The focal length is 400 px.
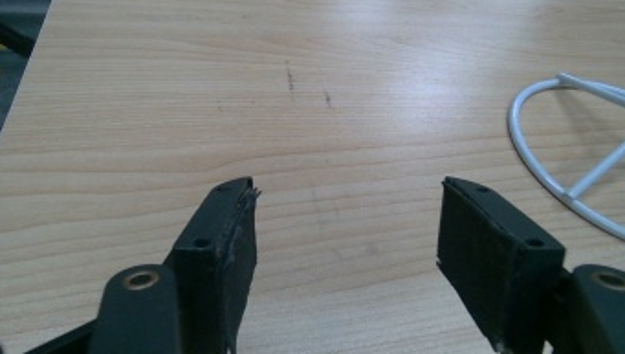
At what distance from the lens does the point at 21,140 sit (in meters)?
0.19

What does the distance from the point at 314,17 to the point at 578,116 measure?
19.4cm

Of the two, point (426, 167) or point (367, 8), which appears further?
point (367, 8)

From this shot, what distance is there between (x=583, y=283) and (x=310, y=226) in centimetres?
12.6

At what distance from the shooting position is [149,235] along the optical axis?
0.555 feet

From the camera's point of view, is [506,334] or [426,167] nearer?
[506,334]

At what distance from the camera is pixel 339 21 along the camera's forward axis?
0.991 feet

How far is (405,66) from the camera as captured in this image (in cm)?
27.4

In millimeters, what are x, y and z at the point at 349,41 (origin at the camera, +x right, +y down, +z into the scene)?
(26, -96, 285)

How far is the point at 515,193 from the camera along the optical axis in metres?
0.21

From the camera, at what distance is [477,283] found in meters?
0.08

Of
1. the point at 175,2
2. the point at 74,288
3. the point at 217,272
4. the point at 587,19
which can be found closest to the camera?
the point at 217,272

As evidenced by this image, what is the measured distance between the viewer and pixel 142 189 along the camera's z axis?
7.22 inches

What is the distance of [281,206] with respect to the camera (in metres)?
0.19

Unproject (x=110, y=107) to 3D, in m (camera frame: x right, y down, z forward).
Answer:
(-0.110, -0.038, 0.215)

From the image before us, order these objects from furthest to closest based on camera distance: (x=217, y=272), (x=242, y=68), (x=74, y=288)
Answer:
(x=242, y=68) > (x=74, y=288) > (x=217, y=272)

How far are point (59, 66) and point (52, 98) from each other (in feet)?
0.09

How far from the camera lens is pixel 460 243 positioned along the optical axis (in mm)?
92

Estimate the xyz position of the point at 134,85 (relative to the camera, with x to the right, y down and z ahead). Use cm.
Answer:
(-10.3, -5.3, 22.8)

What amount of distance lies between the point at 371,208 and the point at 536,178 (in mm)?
100

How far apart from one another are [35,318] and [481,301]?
5.92 inches

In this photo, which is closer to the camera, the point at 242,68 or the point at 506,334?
the point at 506,334

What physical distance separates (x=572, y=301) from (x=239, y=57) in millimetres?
232
